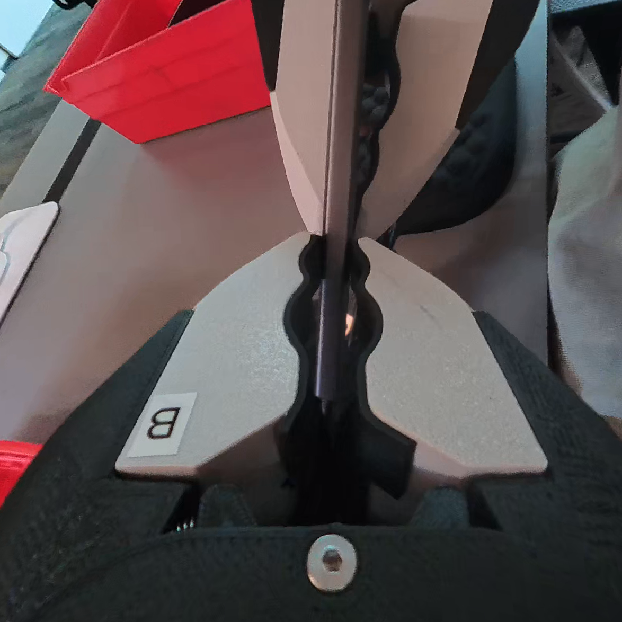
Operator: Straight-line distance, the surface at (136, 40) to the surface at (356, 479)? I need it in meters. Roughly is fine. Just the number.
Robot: 0.55
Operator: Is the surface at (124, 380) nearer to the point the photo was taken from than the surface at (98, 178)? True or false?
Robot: True
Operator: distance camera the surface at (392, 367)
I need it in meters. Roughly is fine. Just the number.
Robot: 0.08
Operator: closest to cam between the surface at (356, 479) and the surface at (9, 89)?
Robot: surface at (356, 479)
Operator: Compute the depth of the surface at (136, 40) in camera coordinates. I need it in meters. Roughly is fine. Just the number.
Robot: 0.50
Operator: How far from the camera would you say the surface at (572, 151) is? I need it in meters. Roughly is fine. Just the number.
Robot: 0.23
